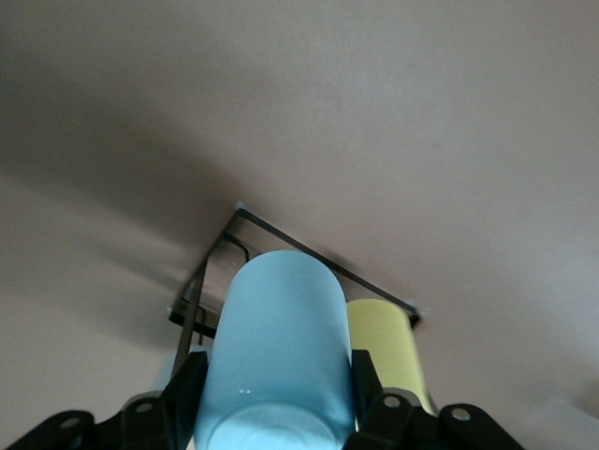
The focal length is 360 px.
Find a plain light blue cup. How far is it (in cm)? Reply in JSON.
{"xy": [277, 389], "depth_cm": 11.8}
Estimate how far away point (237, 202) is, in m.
0.32
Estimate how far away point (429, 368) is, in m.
0.45
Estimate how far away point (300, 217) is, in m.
0.34
